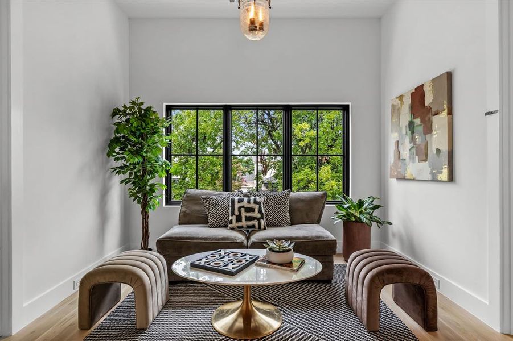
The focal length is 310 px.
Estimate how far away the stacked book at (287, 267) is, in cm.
211.9
